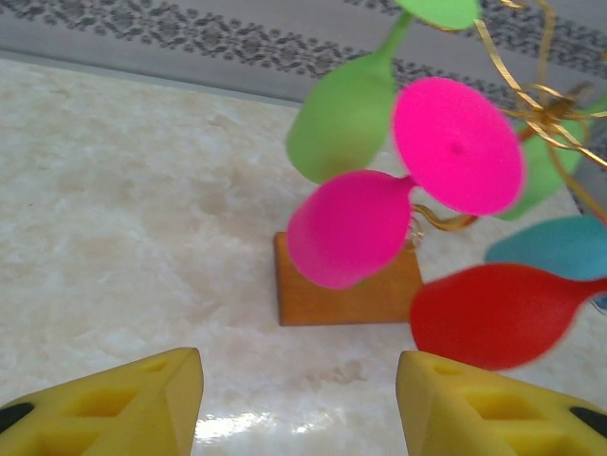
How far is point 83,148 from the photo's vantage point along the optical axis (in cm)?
47.5

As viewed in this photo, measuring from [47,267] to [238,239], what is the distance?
8.45 inches

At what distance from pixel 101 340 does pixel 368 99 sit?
0.351m

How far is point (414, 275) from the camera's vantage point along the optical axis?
52.9cm

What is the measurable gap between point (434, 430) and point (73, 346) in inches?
15.91

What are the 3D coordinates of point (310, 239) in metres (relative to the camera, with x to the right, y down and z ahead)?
(0.010, 0.006, 0.271)

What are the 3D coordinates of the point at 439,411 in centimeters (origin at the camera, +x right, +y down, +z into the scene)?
(2.6, 3.3, 6.8)

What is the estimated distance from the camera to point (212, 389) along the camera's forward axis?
1.311ft

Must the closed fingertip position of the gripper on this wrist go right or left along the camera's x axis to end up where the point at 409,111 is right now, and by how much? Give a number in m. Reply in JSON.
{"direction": "right", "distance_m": 0.052}

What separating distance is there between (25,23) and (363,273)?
562 millimetres

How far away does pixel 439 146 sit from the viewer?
0.174 metres

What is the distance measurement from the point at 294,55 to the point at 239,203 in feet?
0.859

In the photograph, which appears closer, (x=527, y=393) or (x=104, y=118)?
(x=527, y=393)

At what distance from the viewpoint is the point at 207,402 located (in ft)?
1.286

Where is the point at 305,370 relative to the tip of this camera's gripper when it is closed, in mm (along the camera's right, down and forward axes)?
(9, 130, 347)

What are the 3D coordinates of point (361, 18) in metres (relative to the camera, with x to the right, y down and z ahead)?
(0.095, -0.312, 0.544)

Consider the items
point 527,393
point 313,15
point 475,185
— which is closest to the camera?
point 527,393

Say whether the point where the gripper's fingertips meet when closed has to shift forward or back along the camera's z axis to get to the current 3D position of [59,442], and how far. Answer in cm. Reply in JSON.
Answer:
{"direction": "back", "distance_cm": 3.5}

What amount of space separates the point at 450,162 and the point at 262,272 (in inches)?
13.31

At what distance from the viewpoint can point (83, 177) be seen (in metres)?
0.458

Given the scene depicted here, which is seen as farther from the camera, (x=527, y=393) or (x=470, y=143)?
(x=470, y=143)

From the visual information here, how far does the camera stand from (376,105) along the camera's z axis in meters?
0.283

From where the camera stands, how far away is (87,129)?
1.603 feet

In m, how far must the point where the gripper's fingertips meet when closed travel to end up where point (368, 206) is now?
0.156

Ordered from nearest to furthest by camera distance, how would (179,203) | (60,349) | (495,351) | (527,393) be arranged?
(527,393) → (495,351) → (60,349) → (179,203)

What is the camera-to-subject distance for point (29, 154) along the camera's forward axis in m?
0.449
